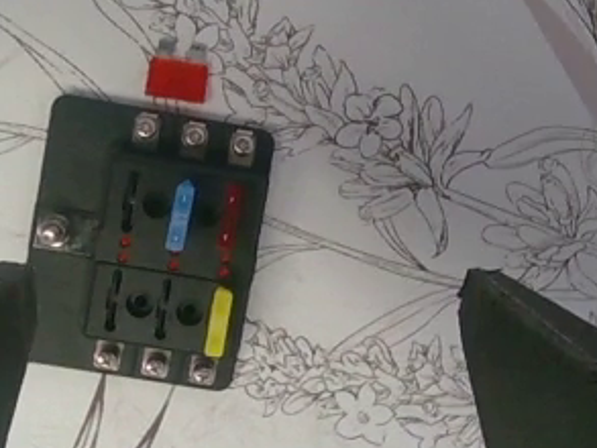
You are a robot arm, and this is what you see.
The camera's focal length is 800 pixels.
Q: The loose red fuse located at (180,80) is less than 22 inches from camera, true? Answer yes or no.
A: yes
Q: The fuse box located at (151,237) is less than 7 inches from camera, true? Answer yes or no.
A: no
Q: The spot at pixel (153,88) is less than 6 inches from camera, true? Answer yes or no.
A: no
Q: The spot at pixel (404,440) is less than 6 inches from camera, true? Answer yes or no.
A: no
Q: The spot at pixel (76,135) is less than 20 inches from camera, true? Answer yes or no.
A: yes
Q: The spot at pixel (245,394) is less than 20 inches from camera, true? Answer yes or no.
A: yes
